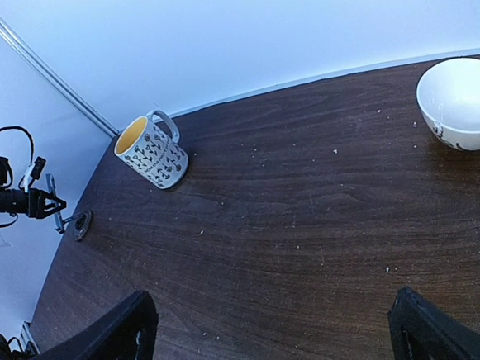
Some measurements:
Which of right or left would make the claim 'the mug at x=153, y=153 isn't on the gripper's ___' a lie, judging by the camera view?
left
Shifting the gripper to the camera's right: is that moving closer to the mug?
no
